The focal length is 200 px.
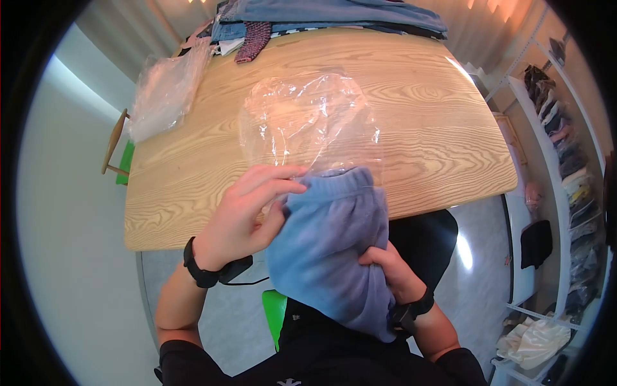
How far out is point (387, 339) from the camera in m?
0.264

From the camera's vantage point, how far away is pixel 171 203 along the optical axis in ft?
1.292

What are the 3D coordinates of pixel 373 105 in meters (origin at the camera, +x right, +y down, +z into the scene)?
(0.119, -0.207, 0.386)

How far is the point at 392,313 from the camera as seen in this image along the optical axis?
11.23 inches

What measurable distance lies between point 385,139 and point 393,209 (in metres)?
0.141

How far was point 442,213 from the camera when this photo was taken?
409 mm

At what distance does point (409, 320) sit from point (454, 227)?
25.8 centimetres

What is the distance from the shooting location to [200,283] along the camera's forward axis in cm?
20.7

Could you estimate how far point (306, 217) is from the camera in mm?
259

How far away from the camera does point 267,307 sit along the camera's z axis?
624 mm

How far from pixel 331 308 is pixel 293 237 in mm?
130

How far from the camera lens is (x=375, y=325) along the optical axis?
25.9cm

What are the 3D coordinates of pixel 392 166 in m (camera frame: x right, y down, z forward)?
(0.142, -0.067, 0.360)

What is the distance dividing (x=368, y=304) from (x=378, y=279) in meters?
0.042

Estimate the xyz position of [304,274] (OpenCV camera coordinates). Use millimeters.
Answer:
(-19, 101, 257)

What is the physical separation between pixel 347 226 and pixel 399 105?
31.6cm

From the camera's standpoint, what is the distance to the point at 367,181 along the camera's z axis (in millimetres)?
248

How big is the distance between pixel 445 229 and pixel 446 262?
3.45 inches
